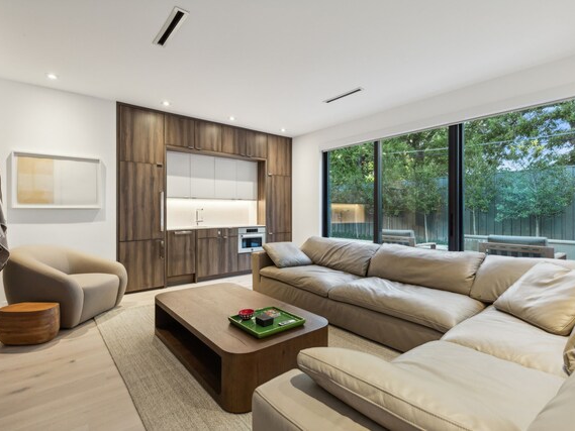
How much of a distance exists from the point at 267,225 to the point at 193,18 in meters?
3.87

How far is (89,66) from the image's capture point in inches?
128

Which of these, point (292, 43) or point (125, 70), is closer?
point (292, 43)

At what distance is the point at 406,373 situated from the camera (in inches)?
34.8

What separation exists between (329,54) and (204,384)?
2.97m

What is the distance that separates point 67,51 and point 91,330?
2.70 meters

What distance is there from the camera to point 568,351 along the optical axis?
54.6 inches

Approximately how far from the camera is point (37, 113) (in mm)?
3777

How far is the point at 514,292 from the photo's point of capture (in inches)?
85.1

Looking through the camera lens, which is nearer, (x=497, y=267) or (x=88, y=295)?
(x=497, y=267)

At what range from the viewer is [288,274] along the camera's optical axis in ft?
12.0

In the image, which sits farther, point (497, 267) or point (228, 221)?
point (228, 221)

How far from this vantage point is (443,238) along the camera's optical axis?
3.94 meters

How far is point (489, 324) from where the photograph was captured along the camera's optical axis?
6.41ft

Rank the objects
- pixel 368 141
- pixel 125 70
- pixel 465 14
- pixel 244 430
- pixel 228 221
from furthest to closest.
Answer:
1. pixel 228 221
2. pixel 368 141
3. pixel 125 70
4. pixel 465 14
5. pixel 244 430

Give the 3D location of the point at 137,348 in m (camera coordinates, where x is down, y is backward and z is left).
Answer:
(1.15, -2.68, 1.29)

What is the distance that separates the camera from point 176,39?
271 centimetres

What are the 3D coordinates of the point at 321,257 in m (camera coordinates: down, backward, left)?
(0.58, -4.15, -0.47)

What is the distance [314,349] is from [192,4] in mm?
2456

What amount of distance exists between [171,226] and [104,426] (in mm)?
3645

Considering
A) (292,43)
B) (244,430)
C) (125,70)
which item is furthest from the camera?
(125,70)

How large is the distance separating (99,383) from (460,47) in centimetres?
399

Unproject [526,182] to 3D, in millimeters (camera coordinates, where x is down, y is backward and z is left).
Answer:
(-362, -3259, -2597)
